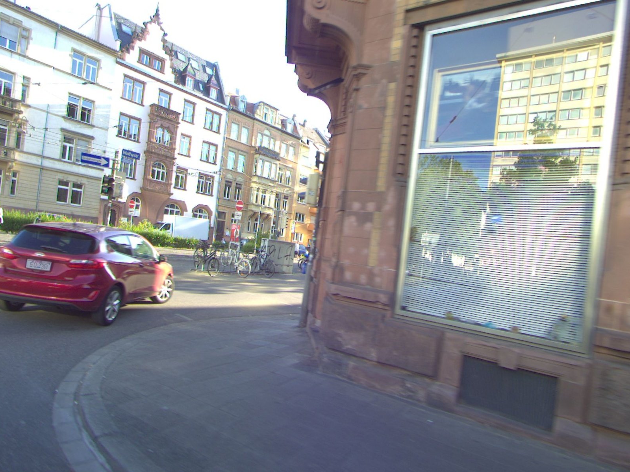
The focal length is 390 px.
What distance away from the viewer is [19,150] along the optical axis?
3282cm

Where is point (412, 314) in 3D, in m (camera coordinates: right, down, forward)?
(1.08, 0.84, 4.33)

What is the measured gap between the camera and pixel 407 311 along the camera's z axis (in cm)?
442

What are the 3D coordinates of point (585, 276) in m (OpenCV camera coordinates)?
(2.46, 0.36, 3.64)

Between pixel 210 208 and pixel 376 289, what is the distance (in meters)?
46.3

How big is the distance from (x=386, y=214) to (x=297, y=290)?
10.3m

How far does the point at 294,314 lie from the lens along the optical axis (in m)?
9.77

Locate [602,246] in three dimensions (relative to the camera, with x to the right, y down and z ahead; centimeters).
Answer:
(241, 8, 335)

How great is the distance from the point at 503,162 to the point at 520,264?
43.5 inches

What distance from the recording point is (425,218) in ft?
14.7

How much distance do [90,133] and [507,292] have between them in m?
41.9

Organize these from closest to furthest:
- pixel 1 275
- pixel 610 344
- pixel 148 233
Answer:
pixel 610 344
pixel 1 275
pixel 148 233

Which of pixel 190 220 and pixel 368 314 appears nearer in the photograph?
pixel 368 314

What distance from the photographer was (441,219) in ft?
14.4

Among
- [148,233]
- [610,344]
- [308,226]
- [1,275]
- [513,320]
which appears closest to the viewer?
[610,344]

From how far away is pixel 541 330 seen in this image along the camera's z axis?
12.5 ft

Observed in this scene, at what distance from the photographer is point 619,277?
3.29m

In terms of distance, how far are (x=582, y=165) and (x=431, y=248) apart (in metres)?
1.65

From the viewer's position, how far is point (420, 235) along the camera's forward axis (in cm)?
448

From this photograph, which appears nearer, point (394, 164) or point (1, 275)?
point (394, 164)

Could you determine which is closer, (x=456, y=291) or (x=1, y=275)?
(x=456, y=291)

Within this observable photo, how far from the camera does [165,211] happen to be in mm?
48008

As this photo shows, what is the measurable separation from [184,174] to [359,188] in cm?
4496
